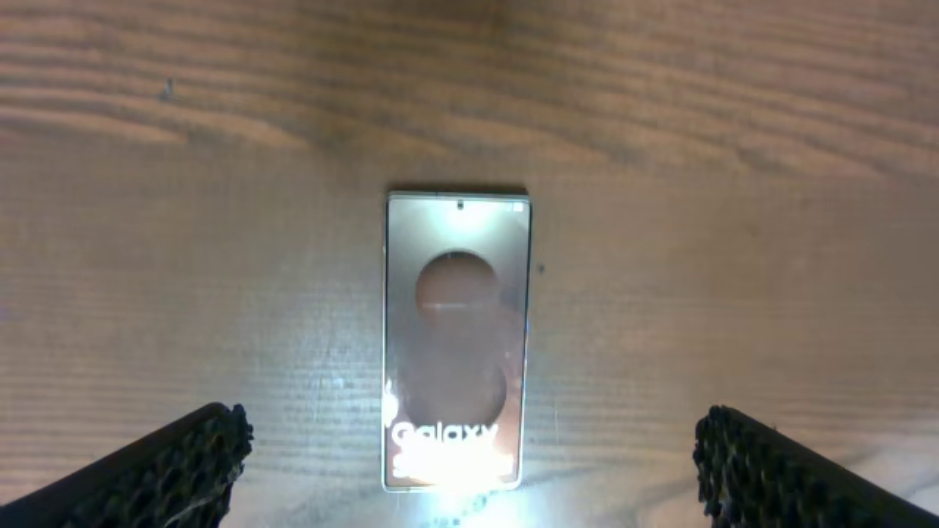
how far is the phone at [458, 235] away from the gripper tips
15.9 centimeters
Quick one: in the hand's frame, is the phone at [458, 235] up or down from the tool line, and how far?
down 2.3 centimeters
